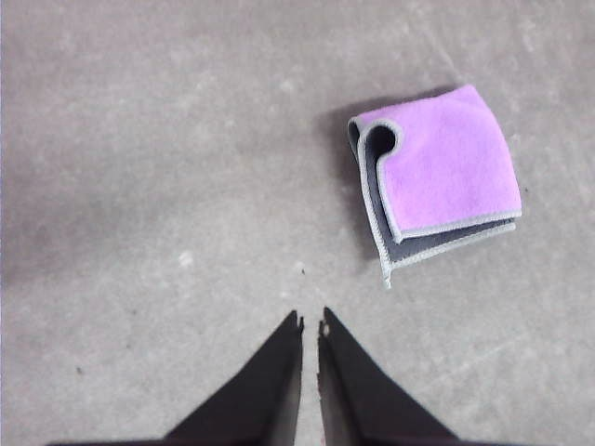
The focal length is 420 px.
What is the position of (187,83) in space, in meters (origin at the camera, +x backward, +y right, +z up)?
(-0.294, -0.085, 0.097)

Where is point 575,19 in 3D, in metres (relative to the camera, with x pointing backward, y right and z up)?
(-0.429, 0.270, 0.207)

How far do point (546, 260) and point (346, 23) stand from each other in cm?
26.5

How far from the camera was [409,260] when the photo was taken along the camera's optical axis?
311 mm

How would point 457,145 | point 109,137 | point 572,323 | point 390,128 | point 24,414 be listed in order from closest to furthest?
point 24,414 → point 109,137 → point 390,128 → point 457,145 → point 572,323

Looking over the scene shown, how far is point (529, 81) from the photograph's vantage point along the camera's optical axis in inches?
15.50

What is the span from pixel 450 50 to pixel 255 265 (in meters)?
0.253

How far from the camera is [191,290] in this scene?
0.275m

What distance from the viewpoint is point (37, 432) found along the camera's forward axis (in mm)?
237

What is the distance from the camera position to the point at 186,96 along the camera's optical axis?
0.293 meters

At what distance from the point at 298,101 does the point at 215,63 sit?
0.214 feet

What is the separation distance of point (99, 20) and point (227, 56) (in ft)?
0.279

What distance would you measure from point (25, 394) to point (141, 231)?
0.110m

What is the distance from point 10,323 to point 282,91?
0.229m

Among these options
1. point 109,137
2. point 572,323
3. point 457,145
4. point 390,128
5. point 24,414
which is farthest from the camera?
point 572,323

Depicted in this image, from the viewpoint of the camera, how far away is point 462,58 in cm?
37.2

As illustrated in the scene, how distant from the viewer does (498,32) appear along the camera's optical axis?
0.390 metres

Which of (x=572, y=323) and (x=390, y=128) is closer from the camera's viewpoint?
(x=390, y=128)

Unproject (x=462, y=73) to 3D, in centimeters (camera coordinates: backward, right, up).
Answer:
(-37.0, 13.3, 13.0)

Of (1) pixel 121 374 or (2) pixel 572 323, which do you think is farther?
(2) pixel 572 323

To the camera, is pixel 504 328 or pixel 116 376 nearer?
pixel 116 376

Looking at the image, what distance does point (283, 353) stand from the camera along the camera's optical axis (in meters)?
0.099

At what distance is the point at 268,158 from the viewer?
0.305m
